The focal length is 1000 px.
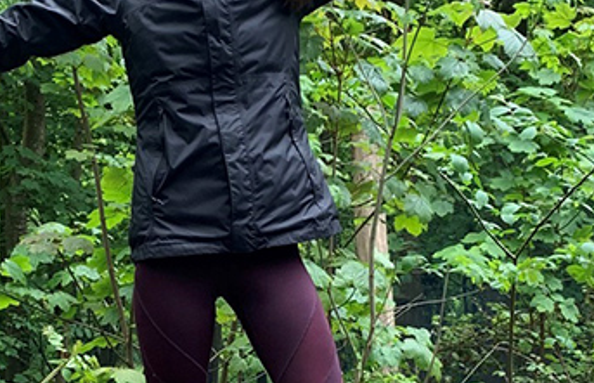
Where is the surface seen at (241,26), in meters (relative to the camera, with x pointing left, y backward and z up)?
(0.13, -2.36, 0.39)

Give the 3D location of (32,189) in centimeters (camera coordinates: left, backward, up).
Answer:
(246, -914, 2)

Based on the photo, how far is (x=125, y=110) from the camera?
9.93 feet

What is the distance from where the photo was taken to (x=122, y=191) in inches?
124

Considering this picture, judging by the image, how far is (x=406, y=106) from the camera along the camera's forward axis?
342 cm

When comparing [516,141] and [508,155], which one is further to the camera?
[508,155]

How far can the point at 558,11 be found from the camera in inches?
160

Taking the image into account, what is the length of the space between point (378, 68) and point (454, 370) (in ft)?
9.26

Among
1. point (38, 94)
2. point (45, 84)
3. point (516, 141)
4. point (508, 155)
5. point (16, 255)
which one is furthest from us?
point (38, 94)

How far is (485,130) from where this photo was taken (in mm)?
4458

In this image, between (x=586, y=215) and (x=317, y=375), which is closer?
(x=317, y=375)

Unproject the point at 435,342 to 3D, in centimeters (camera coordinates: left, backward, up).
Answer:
(-80, -584, -88)

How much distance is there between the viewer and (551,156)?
5.15m

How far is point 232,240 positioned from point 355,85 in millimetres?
1343

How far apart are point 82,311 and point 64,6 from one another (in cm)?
177

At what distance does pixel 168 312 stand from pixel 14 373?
27.4 ft

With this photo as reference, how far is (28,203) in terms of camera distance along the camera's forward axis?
9243mm

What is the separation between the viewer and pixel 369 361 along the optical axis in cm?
337

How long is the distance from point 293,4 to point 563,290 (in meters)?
3.56

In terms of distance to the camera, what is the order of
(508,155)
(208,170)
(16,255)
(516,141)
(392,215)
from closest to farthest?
(208,170) < (16,255) < (392,215) < (516,141) < (508,155)

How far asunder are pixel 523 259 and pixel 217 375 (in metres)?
2.08

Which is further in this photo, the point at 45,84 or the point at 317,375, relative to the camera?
the point at 45,84

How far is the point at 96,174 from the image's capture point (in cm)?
317
